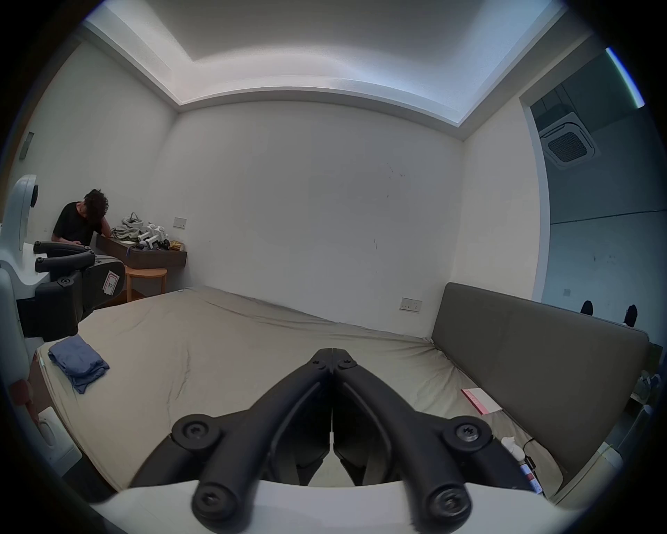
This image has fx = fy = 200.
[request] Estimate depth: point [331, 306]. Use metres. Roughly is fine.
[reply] 1.50 m
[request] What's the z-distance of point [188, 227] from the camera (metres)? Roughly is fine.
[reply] 1.51 m
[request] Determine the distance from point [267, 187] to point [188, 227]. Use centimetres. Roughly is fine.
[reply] 88 cm
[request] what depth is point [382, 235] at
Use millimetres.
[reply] 1467 mm
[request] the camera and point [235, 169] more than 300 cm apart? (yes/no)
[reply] no
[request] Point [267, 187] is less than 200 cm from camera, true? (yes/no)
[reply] yes
